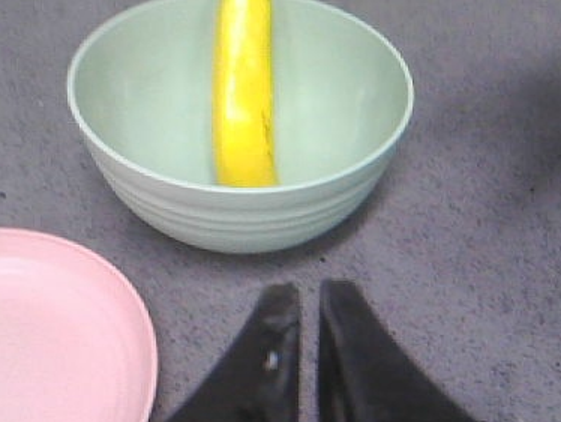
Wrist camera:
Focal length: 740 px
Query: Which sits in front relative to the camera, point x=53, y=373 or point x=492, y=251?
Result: point x=53, y=373
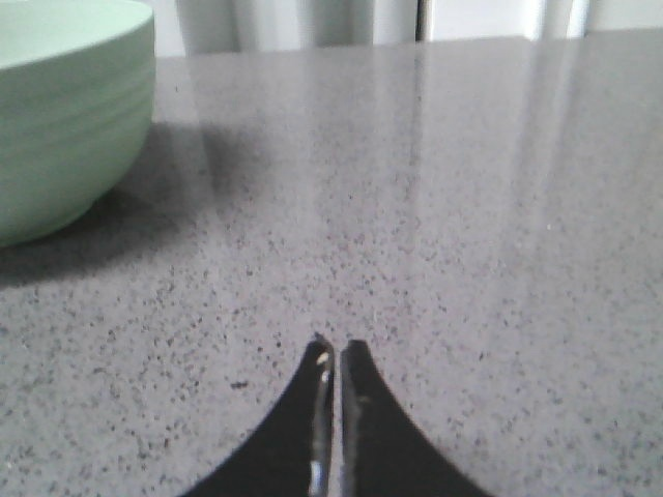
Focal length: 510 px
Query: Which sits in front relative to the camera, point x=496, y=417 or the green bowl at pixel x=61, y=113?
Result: point x=496, y=417
